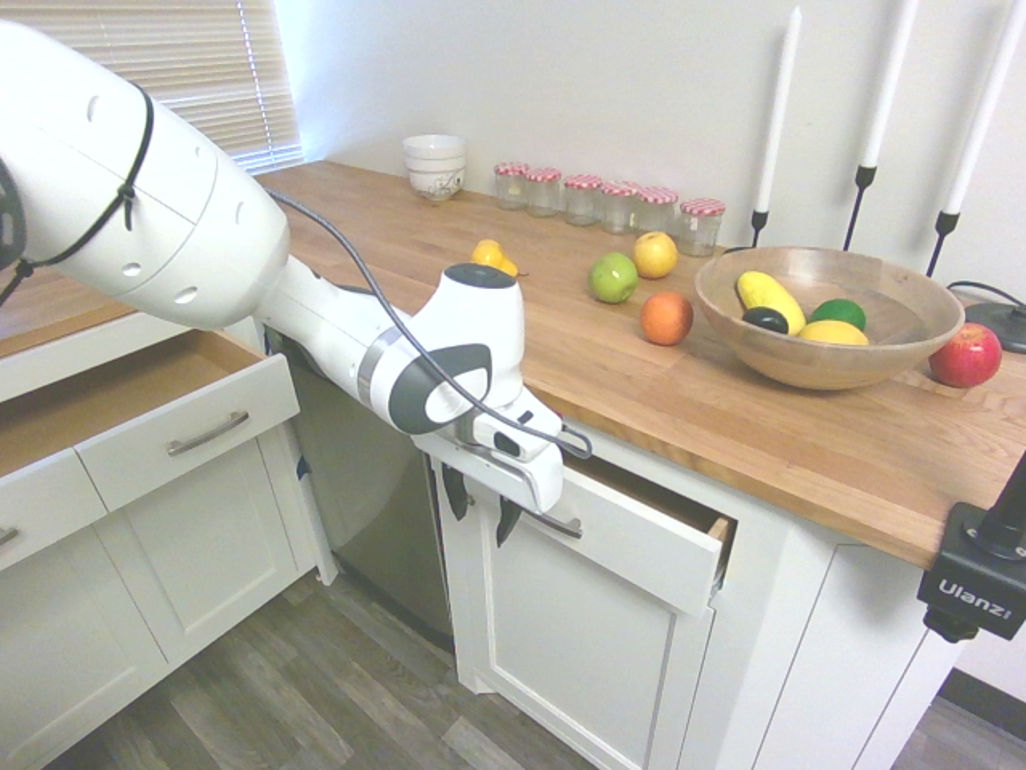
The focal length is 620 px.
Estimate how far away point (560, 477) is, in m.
0.650
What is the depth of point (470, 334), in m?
0.550
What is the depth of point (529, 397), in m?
0.651
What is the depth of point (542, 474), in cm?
62.5
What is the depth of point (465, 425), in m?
0.633
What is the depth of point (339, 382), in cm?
57.9
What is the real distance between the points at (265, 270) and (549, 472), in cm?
35.8
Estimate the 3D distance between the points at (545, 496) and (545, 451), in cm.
4.7
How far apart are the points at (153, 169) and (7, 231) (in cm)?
7.2
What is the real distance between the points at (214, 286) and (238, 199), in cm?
5.0
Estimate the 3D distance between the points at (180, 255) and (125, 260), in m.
0.025
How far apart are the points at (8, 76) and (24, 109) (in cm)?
1.4
